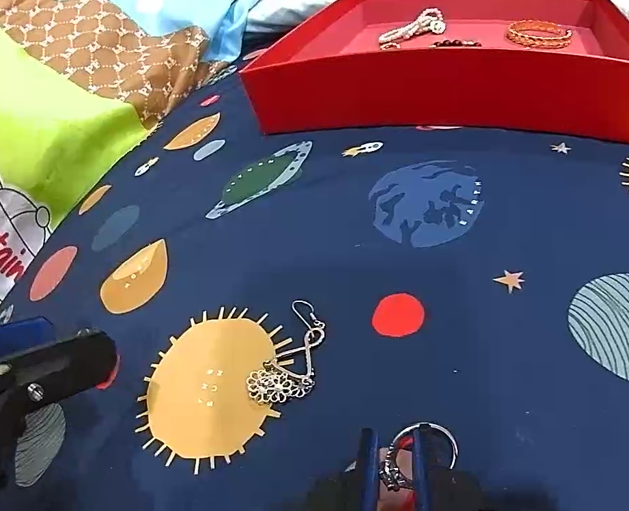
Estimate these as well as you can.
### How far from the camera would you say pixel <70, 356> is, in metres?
0.116 metres

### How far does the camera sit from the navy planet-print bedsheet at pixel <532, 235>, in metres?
0.155 metres

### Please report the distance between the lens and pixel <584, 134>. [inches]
7.4 inches

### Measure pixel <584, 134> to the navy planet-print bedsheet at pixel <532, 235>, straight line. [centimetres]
8.8 centimetres

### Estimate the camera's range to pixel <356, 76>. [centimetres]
22.0 centimetres

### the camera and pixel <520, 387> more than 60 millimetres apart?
yes

